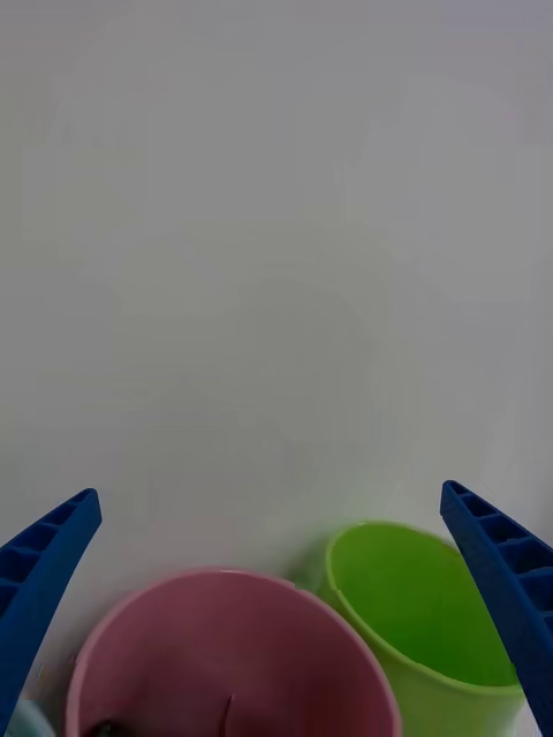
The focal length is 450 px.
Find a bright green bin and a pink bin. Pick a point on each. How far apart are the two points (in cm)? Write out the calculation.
Bright green bin: at (421, 610), depth ≈ 41.2 cm
Pink bin: at (230, 656), depth ≈ 31.1 cm
Difference across the image ≈ 16.6 cm
Depth difference = 41.2 - 31.1 = 10.1 cm
Distance = √(difference across the image² + depth difference²) = √(16.6² + 10.1²) = 19.4 cm
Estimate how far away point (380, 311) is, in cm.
33.4
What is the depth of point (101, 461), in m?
0.242
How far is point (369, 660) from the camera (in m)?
0.262
